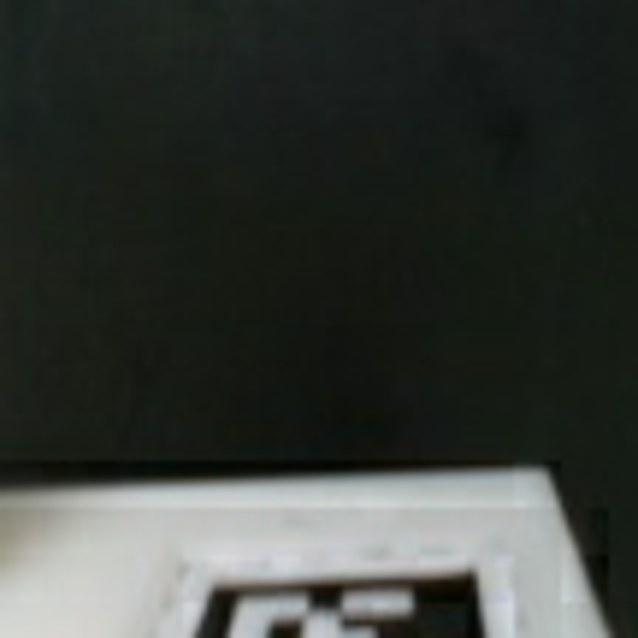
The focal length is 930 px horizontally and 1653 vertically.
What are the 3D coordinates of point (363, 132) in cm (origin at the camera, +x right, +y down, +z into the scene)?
(0.6, -1.5, 13.4)

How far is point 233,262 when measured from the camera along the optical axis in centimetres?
13.7

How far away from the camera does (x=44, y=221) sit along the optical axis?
0.454 ft

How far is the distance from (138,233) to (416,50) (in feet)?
0.138

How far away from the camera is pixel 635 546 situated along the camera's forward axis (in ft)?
0.447

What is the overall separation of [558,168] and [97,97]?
0.215ft

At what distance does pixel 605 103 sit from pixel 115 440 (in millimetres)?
76

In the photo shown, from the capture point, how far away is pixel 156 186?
0.449 ft

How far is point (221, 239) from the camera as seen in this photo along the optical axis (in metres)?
0.137

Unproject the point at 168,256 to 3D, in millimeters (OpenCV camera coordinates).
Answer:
(-21, -5, 138)

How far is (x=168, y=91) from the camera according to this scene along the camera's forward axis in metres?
0.136

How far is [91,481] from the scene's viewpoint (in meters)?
0.142

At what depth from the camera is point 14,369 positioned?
5.53 inches

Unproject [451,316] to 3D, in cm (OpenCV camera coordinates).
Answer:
(1.9, 0.0, 13.5)

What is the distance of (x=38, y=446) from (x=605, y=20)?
0.291 feet

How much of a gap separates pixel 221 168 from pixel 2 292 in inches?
1.28

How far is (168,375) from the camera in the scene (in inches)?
5.48
